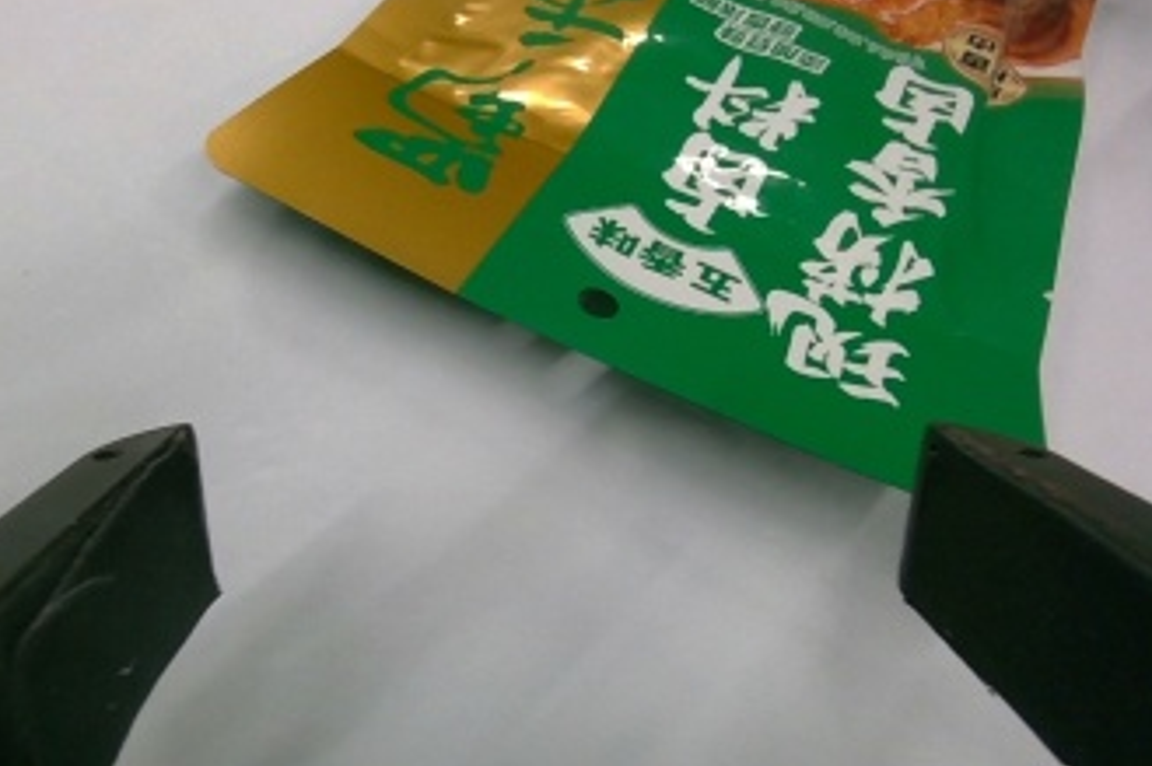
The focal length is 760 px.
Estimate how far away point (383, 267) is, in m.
0.16
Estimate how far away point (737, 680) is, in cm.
13.0
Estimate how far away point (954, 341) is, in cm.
15.0
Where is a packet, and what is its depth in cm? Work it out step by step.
Pixel: (730, 176)
Edge pixels: (348, 236), (1059, 236)
Apparent span = 1059 - 348 = 711 px
Actual span ≈ 15.4 cm
Depth = focal length · actual span / apparent span = 760 · 15.4 / 711 = 16.5 cm
